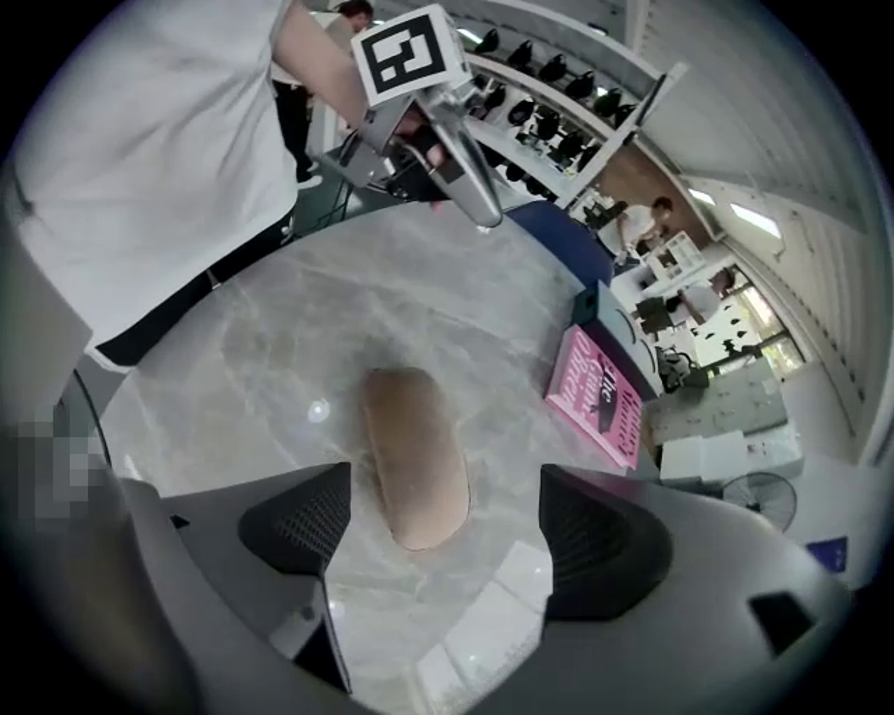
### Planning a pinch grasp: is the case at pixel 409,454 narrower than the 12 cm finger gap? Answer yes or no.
yes

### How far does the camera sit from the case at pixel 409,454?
16.6 cm

